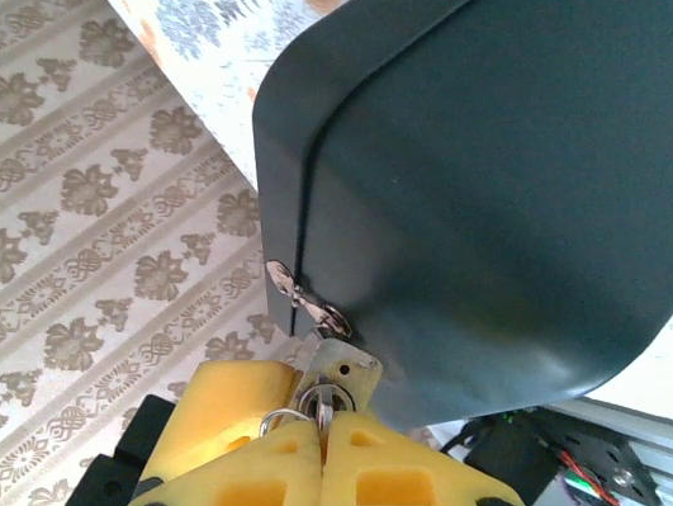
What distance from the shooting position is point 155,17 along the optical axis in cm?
48.1

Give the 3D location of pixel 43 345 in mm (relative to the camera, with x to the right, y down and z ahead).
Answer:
(-359, 113, 587)

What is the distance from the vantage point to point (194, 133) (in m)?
0.667

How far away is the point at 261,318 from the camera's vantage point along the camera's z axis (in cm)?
68.7

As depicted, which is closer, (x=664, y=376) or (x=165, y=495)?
(x=165, y=495)

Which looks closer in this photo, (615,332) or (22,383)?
(615,332)

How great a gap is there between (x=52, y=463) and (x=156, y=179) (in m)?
0.375

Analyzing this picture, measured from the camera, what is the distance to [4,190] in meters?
0.581

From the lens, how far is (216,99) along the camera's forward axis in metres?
0.507

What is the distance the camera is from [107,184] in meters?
0.624

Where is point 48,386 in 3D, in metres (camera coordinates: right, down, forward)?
(-0.352, 0.163, 0.586)

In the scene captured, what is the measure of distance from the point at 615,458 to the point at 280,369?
13.75 inches

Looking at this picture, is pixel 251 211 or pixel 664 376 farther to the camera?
pixel 251 211

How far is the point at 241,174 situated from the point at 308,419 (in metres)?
0.629

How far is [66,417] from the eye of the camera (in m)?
0.591

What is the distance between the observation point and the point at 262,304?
688 millimetres

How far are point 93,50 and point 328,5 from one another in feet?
1.601
